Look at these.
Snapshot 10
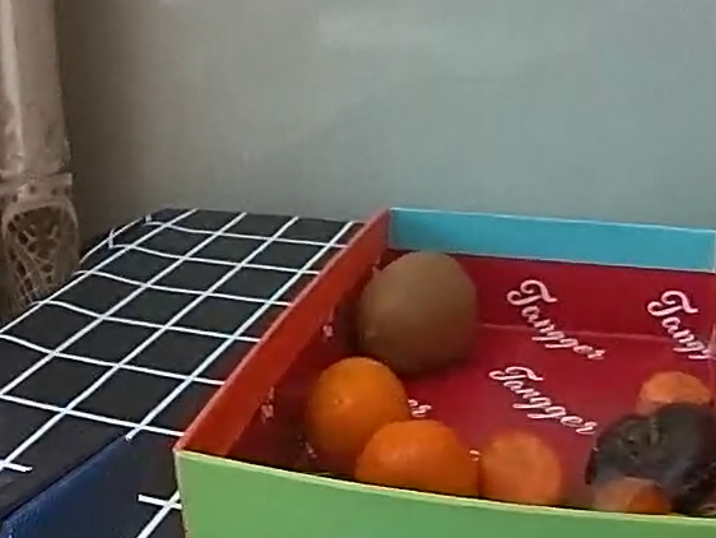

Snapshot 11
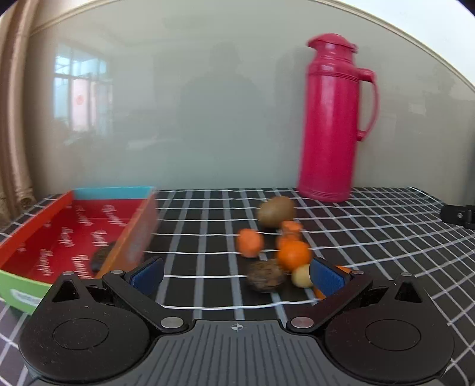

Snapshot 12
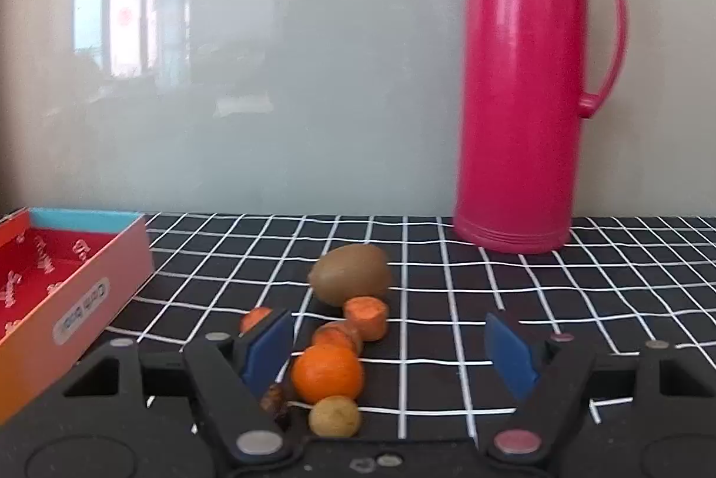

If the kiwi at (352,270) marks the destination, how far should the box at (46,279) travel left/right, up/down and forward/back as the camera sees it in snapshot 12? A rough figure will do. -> 0.32 meters to the right, 0.02 meters up, 0.01 meters back
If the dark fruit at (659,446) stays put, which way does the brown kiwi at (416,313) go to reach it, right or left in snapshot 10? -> Right
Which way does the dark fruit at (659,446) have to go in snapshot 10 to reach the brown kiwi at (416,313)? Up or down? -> Up
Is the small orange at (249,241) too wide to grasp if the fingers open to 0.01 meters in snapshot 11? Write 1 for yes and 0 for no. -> 1
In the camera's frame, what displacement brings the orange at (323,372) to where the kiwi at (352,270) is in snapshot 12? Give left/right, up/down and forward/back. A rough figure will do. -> 0.01 meters to the right, 0.04 meters up, 0.09 meters forward
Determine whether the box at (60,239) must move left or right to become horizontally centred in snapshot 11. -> Right
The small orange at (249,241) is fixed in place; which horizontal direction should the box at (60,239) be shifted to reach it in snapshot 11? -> Right
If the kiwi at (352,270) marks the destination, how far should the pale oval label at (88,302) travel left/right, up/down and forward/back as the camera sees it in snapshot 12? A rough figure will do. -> 0.19 meters to the right, 0.02 meters up, 0.06 meters forward
